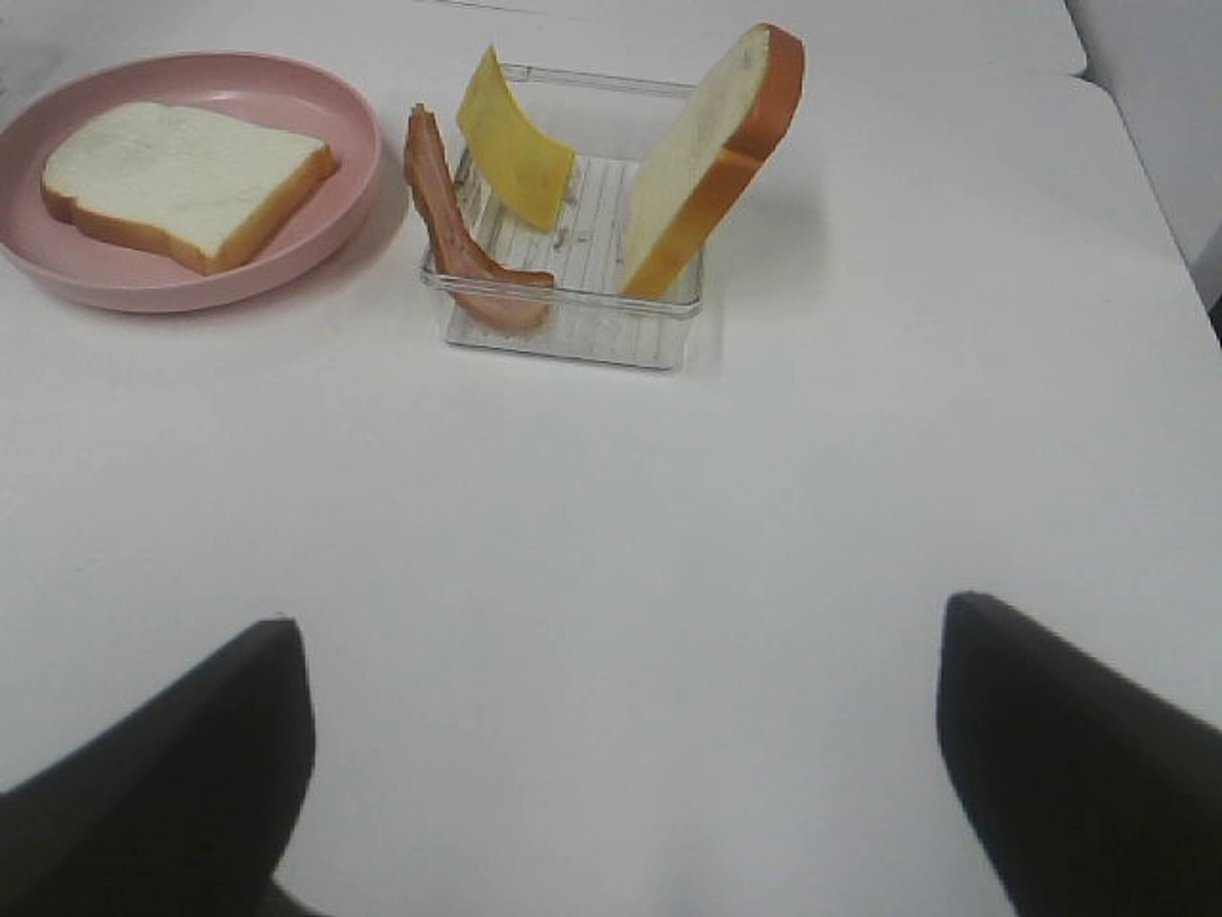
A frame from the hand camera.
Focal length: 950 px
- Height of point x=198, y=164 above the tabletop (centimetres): 2.7
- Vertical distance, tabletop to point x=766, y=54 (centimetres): 12.6
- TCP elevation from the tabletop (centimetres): 23.7
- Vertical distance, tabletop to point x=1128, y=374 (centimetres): 0.0
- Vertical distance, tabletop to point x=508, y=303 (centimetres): 3.2
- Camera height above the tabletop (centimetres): 35.0
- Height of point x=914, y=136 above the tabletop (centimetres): 0.0
